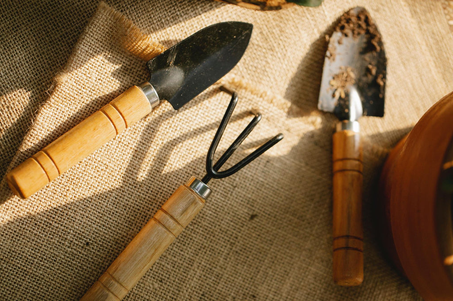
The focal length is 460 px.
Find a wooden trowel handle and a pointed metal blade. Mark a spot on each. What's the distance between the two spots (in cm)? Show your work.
Wooden trowel handle: pixel (347, 208), depth: about 32.4 cm
Pointed metal blade: pixel (354, 69), depth: about 34.8 cm
Gap across the image: about 10.3 cm
Depth gap = 34.8 - 32.4 = 2.4 cm
Straight-line distance = sqrt(gap across the image^2 + depth gap^2) = sqrt(10.3^2 + 2.4^2) = 10.6 cm
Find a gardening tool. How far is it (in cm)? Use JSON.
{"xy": [350, 104], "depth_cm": 34.3}
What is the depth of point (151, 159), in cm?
32.5
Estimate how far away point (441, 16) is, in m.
0.376
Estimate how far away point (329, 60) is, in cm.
34.5
